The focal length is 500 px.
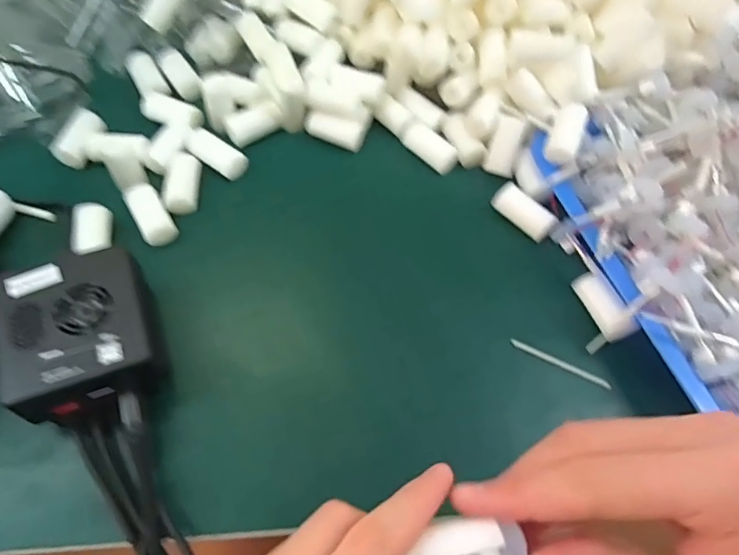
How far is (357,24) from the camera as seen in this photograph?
1.323 feet

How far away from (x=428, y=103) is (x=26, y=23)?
1.068ft

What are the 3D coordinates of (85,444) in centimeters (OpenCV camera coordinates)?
(-15.2, 9.0, 25.7)

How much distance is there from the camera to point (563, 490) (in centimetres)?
16.4

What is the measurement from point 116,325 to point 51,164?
17.7 centimetres

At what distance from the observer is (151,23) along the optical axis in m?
0.399

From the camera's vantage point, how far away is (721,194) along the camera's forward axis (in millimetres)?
318

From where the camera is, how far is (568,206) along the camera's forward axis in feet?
1.147

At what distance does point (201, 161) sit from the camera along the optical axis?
360mm

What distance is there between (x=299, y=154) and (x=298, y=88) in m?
0.049

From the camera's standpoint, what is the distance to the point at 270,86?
38.5cm

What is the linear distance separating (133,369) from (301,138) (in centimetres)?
21.7

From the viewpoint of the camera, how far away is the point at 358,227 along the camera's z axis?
1.290 ft

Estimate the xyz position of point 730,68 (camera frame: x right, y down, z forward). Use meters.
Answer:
(0.245, -0.142, 0.364)

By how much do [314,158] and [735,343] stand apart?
0.295m

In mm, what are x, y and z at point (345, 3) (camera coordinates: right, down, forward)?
(-19, -216, 395)

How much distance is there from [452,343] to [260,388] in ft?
0.485

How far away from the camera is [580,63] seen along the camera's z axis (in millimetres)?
371
